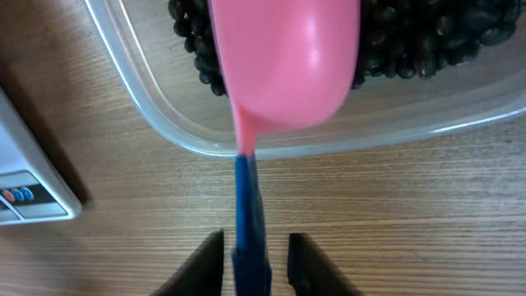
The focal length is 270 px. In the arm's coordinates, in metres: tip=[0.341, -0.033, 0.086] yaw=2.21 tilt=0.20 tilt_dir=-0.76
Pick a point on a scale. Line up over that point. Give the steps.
Scale: pixel (39, 200)
Where the gripper would land: (289, 135)
Gap right in the picture: about -0.230 m
Gap up in the picture: about -0.083 m
Picture right, in the arm's axes = (cos(yaw), sin(yaw)) = (cos(2.21), sin(2.21)) = (-0.597, 0.803)
Picture up, in the arm's axes = (-sin(yaw), cos(yaw)) = (-0.803, -0.597)
Move = gap right * picture right + gap up * picture up = -0.230 * (-0.597, 0.803) + (-0.083) * (-0.803, -0.597) = (0.204, -0.135) m
New position = tip + move = (0.341, -0.033) + (0.204, -0.135) = (0.545, -0.168) m
Distance to move = sqrt(0.204^2 + (-0.135)^2) = 0.245 m
Lined up before moving (within 0.02 m)? 0.245 >= 0.02, so no
